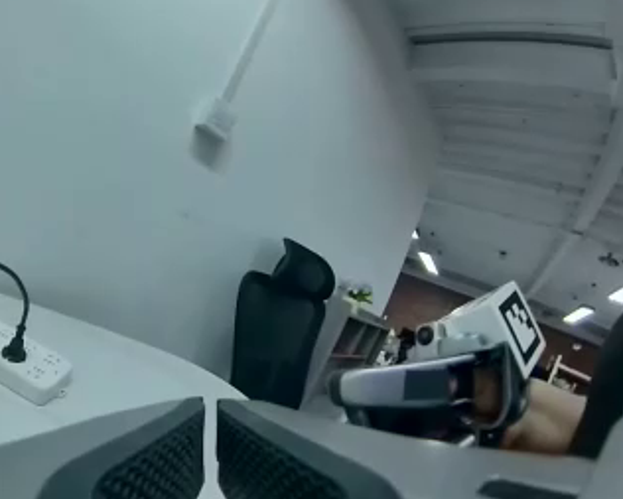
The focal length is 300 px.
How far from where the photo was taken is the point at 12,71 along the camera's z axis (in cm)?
33.5

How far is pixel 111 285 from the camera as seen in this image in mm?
629

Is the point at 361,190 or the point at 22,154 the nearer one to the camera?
the point at 22,154

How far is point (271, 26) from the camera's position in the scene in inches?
33.40

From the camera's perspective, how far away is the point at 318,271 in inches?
45.65

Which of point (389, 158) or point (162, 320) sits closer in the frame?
point (162, 320)

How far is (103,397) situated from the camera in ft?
1.15

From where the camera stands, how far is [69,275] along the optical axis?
1.749ft

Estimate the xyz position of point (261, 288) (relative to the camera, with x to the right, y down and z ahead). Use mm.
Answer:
(-156, 126, 936)

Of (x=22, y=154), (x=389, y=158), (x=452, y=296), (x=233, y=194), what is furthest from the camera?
(x=452, y=296)

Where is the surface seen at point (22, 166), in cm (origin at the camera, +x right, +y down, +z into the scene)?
(-56.4, -17.8, 40.1)

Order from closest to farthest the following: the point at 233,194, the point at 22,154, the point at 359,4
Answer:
1. the point at 22,154
2. the point at 233,194
3. the point at 359,4

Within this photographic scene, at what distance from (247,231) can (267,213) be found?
0.348 feet

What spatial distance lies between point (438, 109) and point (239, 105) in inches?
82.24

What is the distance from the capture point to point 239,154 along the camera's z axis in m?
0.88

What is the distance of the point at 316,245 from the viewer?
1.35 m

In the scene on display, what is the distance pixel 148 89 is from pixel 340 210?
40.03 inches

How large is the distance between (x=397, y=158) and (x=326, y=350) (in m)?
1.22

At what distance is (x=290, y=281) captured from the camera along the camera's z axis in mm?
1038

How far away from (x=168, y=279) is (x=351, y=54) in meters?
1.24

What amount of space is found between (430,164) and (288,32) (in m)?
1.91

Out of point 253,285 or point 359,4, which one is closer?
point 253,285

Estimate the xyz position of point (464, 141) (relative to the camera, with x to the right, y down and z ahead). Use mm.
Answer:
(1378, -929, 2587)
